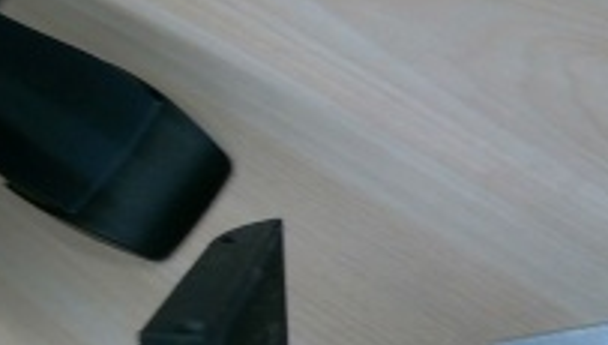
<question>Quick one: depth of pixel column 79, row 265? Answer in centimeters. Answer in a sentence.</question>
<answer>The camera depth at pixel column 79, row 265 is 20.6 cm.</answer>
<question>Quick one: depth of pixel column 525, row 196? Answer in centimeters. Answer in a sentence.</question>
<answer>The camera depth at pixel column 525, row 196 is 17.6 cm.</answer>
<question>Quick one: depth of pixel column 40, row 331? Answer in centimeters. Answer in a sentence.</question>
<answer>The camera depth at pixel column 40, row 331 is 20.1 cm.</answer>
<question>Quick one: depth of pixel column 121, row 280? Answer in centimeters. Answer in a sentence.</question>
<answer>The camera depth at pixel column 121, row 280 is 20.0 cm.</answer>
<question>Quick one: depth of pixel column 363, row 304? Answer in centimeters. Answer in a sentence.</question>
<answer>The camera depth at pixel column 363, row 304 is 17.6 cm.</answer>
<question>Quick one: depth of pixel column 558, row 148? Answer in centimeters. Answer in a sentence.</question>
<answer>The camera depth at pixel column 558, row 148 is 18.0 cm.</answer>
